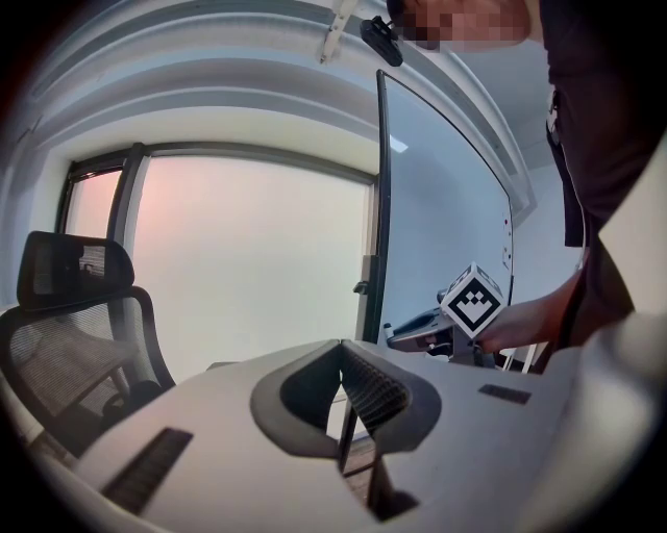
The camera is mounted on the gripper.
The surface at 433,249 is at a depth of 33.4 cm.
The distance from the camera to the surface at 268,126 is 58.5 cm.
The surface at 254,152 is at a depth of 73.2 cm.
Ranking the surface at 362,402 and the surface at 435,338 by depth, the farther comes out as the surface at 435,338.
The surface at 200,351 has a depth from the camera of 67.9 cm.
